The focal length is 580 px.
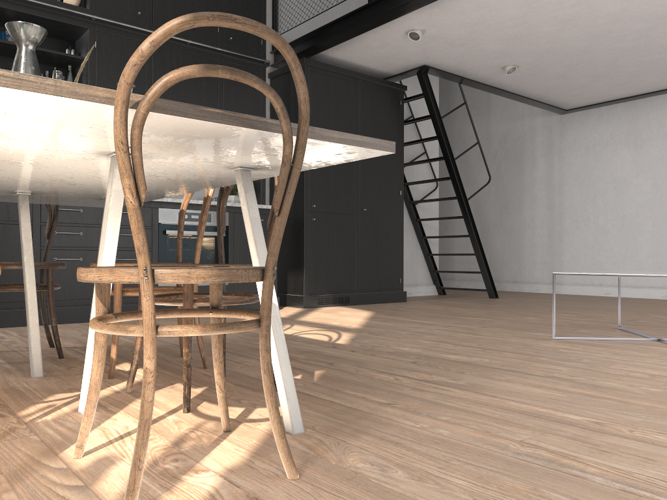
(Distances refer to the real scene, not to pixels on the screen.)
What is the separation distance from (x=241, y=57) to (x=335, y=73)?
967mm

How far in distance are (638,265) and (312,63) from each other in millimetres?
4692

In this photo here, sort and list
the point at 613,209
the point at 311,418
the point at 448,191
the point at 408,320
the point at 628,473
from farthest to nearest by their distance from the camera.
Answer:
the point at 448,191 → the point at 613,209 → the point at 408,320 → the point at 311,418 → the point at 628,473

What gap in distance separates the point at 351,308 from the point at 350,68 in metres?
2.53

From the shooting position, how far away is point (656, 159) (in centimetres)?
696

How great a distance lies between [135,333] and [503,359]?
2.01m

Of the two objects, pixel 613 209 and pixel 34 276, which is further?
pixel 613 209

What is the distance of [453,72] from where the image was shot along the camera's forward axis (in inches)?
243

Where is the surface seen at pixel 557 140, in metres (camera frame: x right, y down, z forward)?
(3.08, -1.58, 7.95)

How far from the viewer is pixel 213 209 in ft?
16.0

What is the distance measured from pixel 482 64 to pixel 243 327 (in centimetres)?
542

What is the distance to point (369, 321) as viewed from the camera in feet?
14.1

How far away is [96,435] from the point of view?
1533 mm

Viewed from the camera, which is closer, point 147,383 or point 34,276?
point 147,383

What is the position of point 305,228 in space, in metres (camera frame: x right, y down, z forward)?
(-0.27, -0.25, 5.47)

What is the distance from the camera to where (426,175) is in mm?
7464

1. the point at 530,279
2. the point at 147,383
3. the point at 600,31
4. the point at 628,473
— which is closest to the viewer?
the point at 147,383

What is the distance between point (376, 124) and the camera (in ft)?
19.9

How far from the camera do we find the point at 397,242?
6254 mm

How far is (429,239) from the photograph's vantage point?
7499 mm

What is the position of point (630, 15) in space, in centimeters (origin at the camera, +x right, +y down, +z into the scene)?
(242, -195, 470)

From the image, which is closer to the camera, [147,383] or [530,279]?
[147,383]

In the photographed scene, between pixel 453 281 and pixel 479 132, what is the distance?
2.37 m
